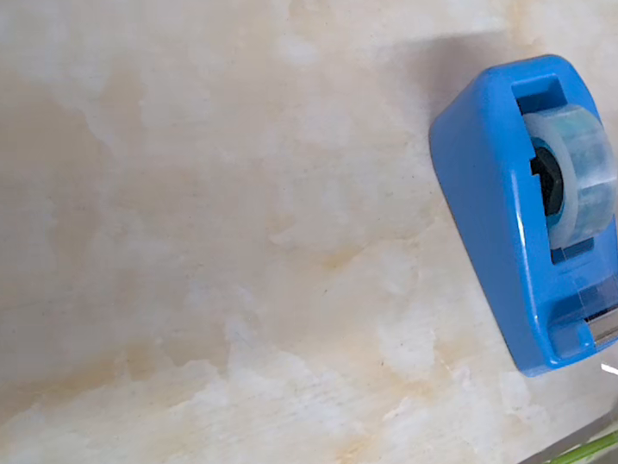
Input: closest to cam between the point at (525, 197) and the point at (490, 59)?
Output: Depth-wise, of the point at (525, 197) and the point at (490, 59), the nearer is the point at (525, 197).
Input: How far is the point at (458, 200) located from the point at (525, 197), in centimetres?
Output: Straight-line distance, the point at (458, 200) to the point at (525, 197): 3.7cm.
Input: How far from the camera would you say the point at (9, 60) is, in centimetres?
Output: Looking through the camera, the point at (9, 60) is about 24.6cm away.
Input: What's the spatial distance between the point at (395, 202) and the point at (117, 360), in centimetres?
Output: Between the point at (395, 202) and the point at (117, 360), the distance is 11.8cm.
